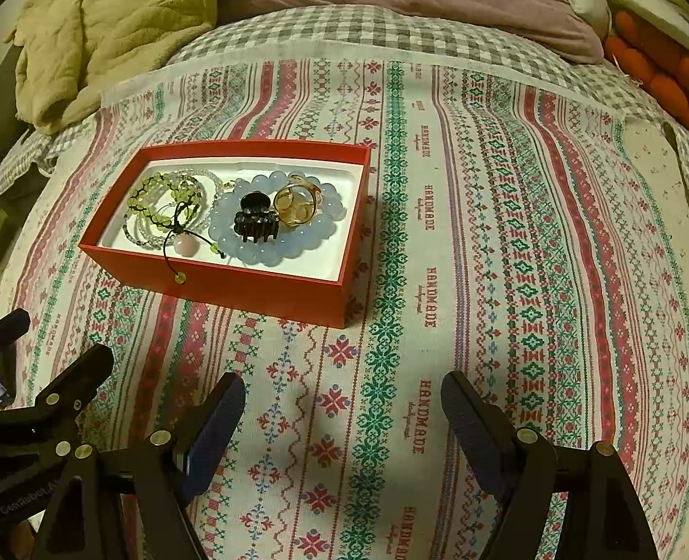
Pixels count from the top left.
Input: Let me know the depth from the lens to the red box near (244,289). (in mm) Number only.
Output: 145
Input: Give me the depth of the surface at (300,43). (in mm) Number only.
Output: 273
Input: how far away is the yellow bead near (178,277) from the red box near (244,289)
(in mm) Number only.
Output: 36
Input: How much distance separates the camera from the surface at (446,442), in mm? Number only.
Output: 137
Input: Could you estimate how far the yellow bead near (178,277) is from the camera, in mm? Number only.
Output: 137
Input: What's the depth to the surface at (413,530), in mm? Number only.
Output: 115
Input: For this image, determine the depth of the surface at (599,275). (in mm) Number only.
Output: 171
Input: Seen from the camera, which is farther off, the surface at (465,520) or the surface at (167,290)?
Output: surface at (167,290)
